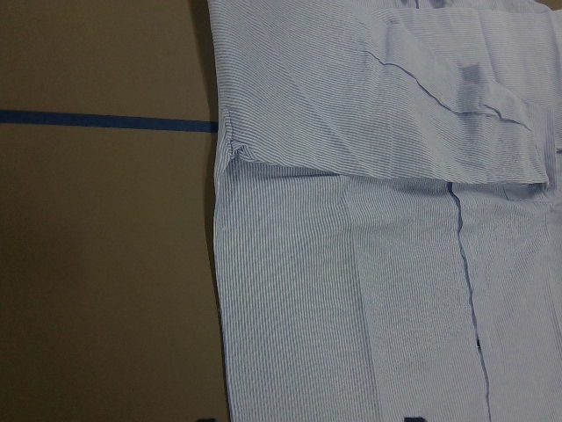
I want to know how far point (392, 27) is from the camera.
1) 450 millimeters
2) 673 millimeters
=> 1) 450 millimeters
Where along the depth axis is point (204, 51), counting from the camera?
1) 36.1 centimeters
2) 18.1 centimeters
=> 1) 36.1 centimeters
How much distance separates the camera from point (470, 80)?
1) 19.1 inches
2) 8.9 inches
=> 1) 19.1 inches
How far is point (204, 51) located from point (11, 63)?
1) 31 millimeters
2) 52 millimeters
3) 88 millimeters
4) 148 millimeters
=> 4) 148 millimeters
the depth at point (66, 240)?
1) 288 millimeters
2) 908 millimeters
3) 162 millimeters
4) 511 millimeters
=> 1) 288 millimeters
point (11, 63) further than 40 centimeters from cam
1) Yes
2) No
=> 2) No
